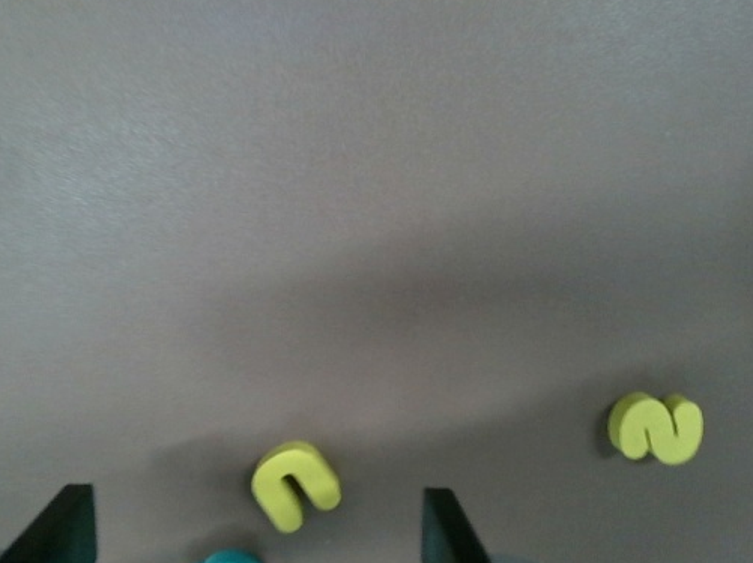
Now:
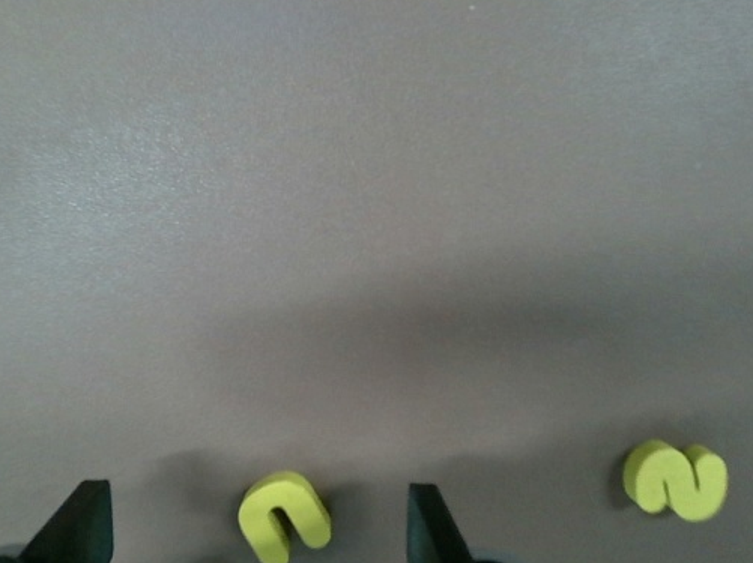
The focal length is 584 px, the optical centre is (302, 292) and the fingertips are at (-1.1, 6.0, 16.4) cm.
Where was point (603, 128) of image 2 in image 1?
[578, 102]
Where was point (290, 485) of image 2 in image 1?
[299, 453]
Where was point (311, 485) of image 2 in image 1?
[320, 452]
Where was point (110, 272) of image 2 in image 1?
[117, 262]
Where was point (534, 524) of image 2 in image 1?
[528, 477]
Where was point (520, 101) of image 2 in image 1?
[500, 79]
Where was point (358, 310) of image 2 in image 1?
[355, 285]
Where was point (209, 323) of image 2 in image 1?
[215, 305]
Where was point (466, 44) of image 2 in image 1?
[446, 27]
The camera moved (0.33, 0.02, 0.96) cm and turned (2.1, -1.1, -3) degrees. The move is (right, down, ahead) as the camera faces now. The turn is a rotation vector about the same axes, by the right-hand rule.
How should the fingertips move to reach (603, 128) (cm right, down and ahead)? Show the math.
In image 1: (578, 102)
Lens distortion: small, but there's too little parallax to triangulate reliably
Depth ≈ 16.4 cm
Right of the camera = (x - centre x) * depth / focal length = (603 - 302) * 16.4 / 584 = 8.5 cm
Down from the camera = (y - centre y) * depth / focal length = (128 - 292) * 16.4 / 584 = -4.6 cm
From the fingertips = (right, down, depth) - fingertips = (8.5, -4.6, 16.4) - (-1.1, 6.0, 16.4) = (9.6, -10.6, 0.0) cm
Between the fingers? no
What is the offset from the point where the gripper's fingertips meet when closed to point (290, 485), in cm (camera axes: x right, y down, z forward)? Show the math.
In image 1: (299, 453)
Lens distortion: small
With the camera's turn undone = (299, 453) rotated by (-2.1, 1.1, 3) degrees = (301, 476)
Disparity in x = 301 - 290 = 11 px
Pixels from centre = 301 - 302 = -1 px
Depth = (focal length * move right - pixels from centre * move ahead) / disparity = (584 * 0.33 - (-1) * 0.96) / 11 = (192.72 - (-0.96)) / 11 = 193.68 / 11 = 17.6 cm
Right of the camera = (x - centre x) * depth / focal length = (290 - 302) * 17.6 / 584 = -0.4 cm
Down from the camera = (y - centre y) * depth / focal length = (485 - 292) * 17.6 / 584 = 5.8 cm
From the fingertips = (right, down, depth) - fingertips = (-0.4, 5.8, 17.6) - (-1.1, 6.0, 16.4) = (0.7, -0.2, 1.2) cm
Between the fingers? maybe
